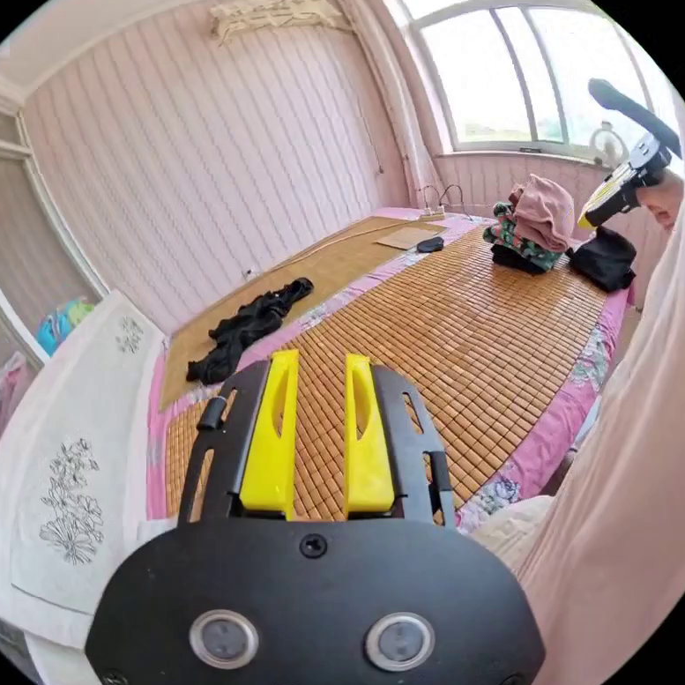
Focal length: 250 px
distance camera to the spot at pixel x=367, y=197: 2.16 meters
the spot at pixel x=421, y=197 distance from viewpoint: 2.09 meters
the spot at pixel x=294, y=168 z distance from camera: 1.79 meters
